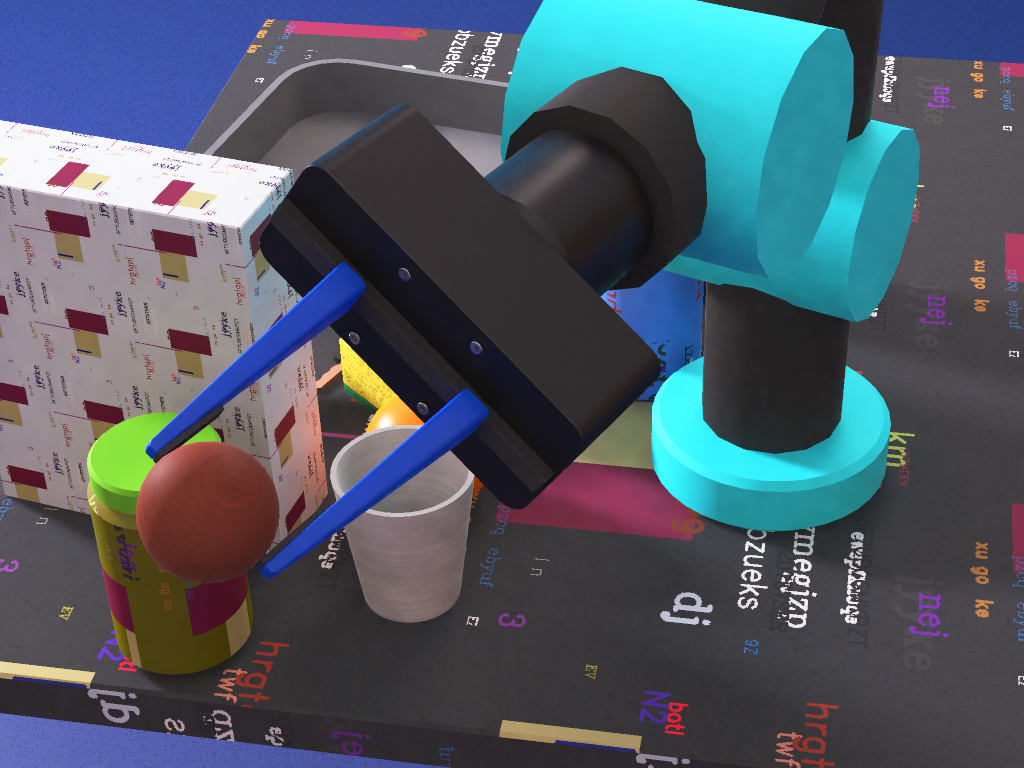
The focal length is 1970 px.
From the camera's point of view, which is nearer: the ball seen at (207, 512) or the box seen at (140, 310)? The ball.
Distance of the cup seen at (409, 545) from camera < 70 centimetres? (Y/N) N.
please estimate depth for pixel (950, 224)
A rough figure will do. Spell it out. One hundred thirty centimetres.
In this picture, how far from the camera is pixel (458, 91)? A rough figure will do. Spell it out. One hundred forty centimetres.
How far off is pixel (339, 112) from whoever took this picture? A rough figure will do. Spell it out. One hundred forty-four centimetres.
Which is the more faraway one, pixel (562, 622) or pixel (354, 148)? Pixel (562, 622).
